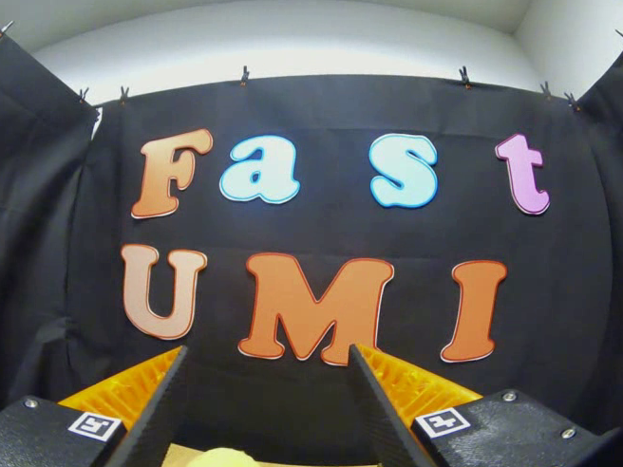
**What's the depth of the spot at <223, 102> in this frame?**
95.9 cm

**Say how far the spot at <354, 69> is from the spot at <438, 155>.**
57.0 cm

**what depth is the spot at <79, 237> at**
93.8 cm

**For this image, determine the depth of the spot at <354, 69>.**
104.2 cm

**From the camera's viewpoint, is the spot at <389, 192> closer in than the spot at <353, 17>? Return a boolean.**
true

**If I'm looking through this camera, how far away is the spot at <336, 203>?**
79.9 cm

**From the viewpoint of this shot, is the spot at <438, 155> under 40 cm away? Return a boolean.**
false

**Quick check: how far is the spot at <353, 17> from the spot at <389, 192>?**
139.3 cm

